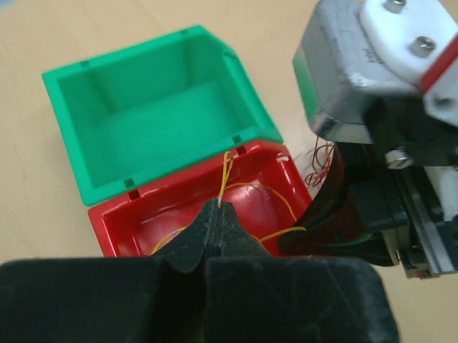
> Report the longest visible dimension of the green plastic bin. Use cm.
Roughly 17.3cm.
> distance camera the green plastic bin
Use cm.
Roughly 30.2cm.
